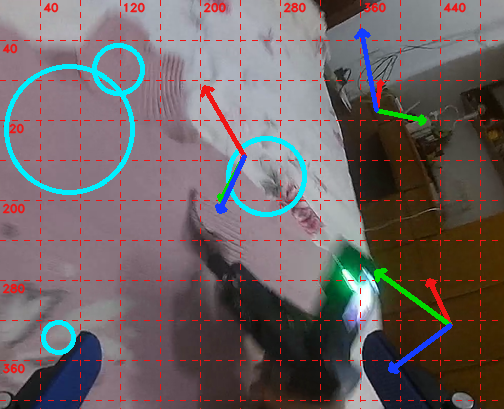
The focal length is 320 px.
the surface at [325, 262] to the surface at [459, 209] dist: 2.1 m.
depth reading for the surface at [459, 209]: 2.0 m.
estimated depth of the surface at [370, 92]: 2.2 m.
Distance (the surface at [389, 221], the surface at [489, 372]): 1.1 m.
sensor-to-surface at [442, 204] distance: 2.1 m.
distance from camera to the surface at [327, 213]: 0.7 m.
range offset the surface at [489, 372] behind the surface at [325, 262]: 0.5 m.
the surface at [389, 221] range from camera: 1.8 m.
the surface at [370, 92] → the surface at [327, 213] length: 2.0 m.
